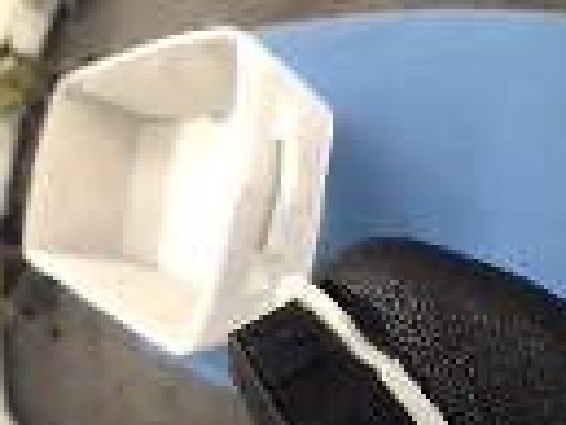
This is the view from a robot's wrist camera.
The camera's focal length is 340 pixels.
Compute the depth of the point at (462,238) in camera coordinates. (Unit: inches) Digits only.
11.6

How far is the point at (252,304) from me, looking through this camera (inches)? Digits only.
10.7

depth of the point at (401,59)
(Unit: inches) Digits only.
13.2

